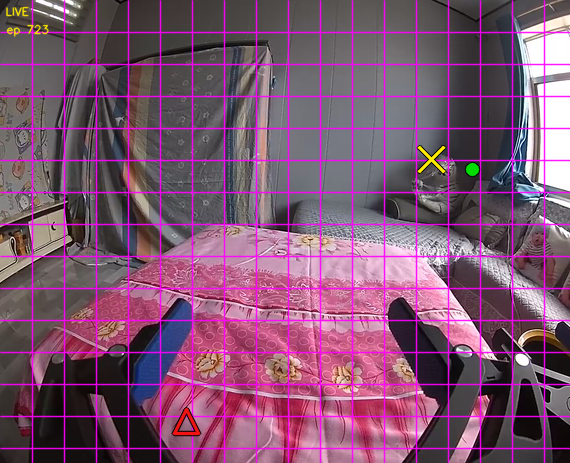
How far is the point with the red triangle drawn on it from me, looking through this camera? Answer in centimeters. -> 17 centimeters.
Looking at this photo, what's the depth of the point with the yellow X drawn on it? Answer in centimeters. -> 192 centimeters.
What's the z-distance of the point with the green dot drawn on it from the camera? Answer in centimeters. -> 189 centimeters.
